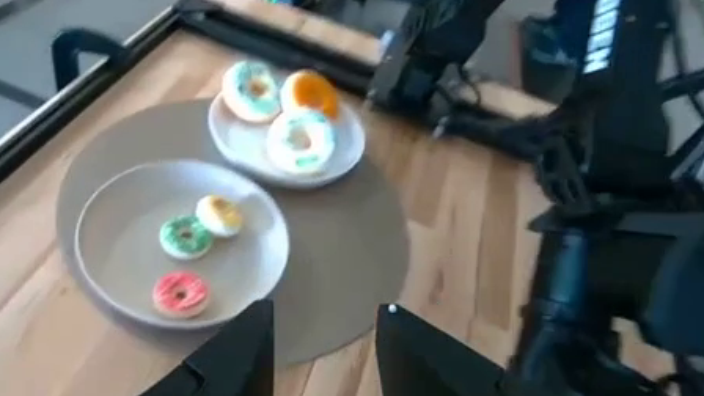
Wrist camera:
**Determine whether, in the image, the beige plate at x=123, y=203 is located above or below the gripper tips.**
above

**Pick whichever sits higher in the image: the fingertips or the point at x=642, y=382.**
the fingertips

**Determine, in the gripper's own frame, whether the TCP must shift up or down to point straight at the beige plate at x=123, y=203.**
down

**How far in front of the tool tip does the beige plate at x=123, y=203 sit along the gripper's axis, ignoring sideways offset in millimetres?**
396

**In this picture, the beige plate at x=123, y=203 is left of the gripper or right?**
left

